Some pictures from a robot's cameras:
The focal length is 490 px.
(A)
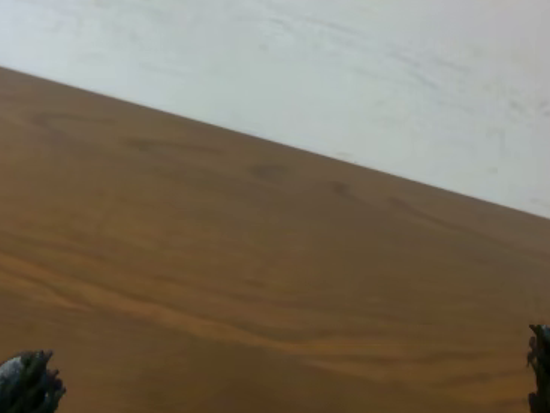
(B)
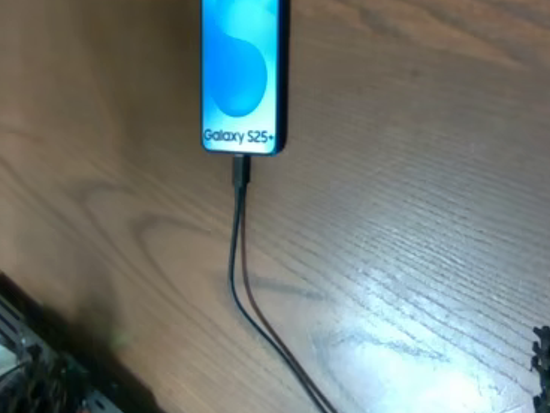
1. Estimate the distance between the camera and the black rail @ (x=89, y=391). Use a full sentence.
In camera coordinates, the black rail @ (x=89, y=391) has a depth of 19.4 inches.
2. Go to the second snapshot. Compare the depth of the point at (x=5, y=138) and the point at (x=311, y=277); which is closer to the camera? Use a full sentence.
From the camera's viewpoint, the closer of the point at (x=5, y=138) and the point at (x=311, y=277) is the point at (x=311, y=277).
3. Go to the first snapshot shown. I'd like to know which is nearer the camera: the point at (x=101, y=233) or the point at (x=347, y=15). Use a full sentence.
Looking at the point at (x=101, y=233) and the point at (x=347, y=15), what sits nearer the lens is the point at (x=101, y=233).
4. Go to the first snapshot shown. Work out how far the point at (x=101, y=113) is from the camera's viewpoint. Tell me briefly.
The point at (x=101, y=113) sits 21.8 inches from the camera.
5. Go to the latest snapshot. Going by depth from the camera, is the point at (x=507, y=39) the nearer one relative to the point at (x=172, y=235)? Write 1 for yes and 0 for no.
1
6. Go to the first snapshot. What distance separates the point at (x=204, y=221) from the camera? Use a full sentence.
The camera is separated from the point at (x=204, y=221) by 16.8 inches.
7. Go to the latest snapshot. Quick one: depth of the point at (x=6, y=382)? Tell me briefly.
The point at (x=6, y=382) is at a depth of 3.3 inches.
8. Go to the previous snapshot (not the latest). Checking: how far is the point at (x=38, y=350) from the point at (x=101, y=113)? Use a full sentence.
Measured in 3D, the distance from the point at (x=38, y=350) to the point at (x=101, y=113) is 13.6 inches.
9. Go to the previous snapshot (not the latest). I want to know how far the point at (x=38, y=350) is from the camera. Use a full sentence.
Looking through the camera, the point at (x=38, y=350) is about 10.8 inches away.
